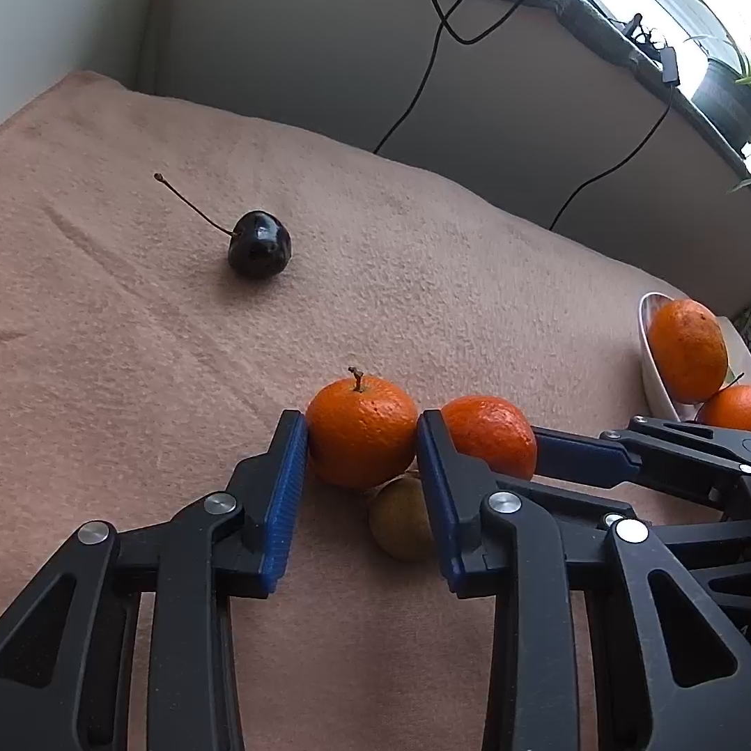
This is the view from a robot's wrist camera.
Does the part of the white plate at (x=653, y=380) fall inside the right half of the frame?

yes

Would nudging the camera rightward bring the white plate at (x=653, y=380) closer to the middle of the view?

yes

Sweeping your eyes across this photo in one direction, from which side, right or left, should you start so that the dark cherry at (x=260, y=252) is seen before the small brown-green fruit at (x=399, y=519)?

left

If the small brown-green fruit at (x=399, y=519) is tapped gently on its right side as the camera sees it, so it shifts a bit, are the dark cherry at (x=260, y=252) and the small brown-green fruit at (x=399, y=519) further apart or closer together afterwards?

closer together

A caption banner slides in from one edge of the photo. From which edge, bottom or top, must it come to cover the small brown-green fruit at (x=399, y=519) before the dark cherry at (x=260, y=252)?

bottom

